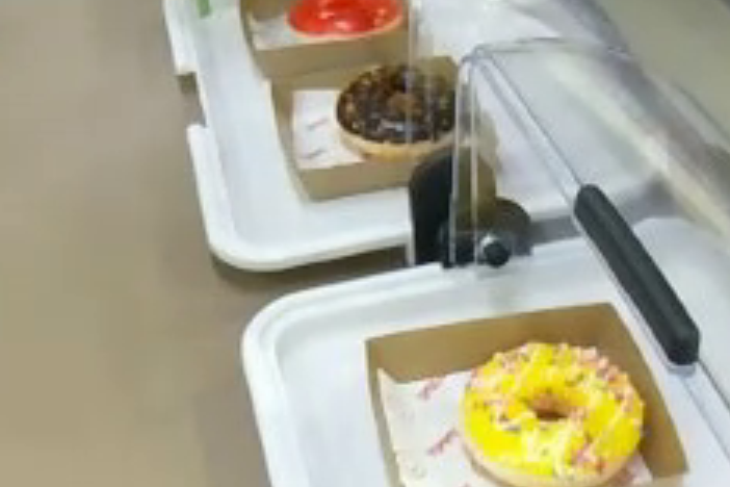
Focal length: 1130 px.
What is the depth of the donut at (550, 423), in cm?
58.1
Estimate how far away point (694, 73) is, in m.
2.473
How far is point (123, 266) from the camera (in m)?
0.754
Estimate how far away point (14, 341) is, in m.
0.712
